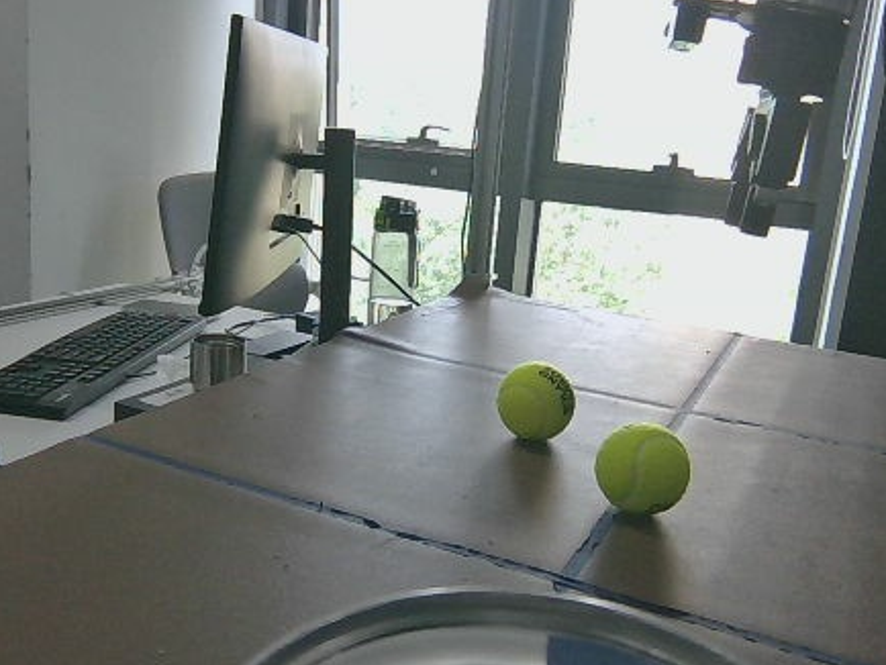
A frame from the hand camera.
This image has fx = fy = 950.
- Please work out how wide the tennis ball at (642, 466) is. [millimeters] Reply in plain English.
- The breadth of the tennis ball at (642, 466) is about 66 millimeters.
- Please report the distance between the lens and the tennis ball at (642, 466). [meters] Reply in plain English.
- The tennis ball at (642, 466) sits 0.673 meters from the camera.
